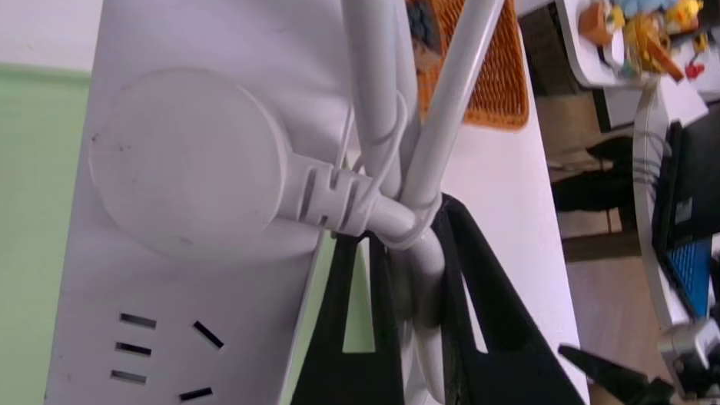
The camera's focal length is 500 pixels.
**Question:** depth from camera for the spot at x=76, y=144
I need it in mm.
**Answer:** 318mm

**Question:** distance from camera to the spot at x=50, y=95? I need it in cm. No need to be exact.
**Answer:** 31cm

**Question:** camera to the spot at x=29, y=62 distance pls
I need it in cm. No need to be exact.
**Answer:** 31cm

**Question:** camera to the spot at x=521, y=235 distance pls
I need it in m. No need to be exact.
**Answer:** 0.65m

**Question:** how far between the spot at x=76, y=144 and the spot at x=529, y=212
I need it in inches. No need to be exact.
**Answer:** 21in

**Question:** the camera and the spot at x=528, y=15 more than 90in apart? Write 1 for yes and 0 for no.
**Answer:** 0

